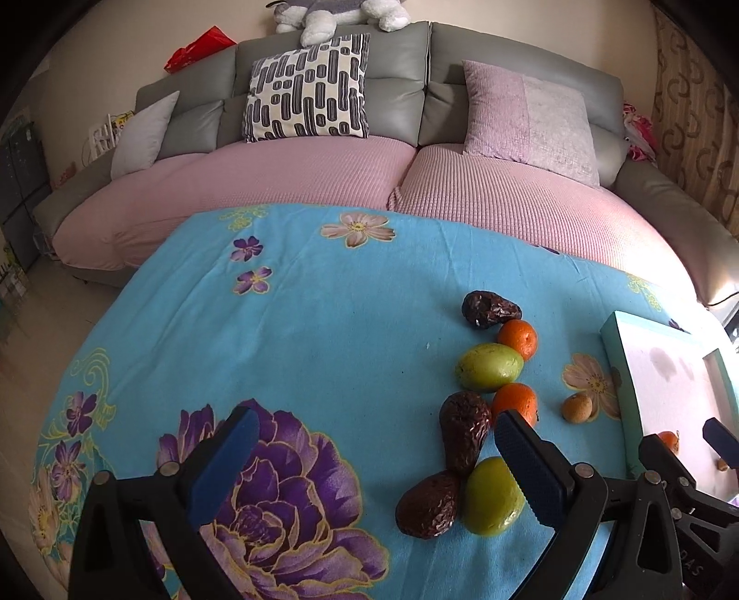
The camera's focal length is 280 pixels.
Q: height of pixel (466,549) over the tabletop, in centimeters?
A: around 0.0 centimetres
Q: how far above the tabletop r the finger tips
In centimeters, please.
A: around 6.1 centimetres
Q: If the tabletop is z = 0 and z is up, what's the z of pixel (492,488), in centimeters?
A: around 3.0 centimetres
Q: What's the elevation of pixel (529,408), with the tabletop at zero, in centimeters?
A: around 3.0 centimetres
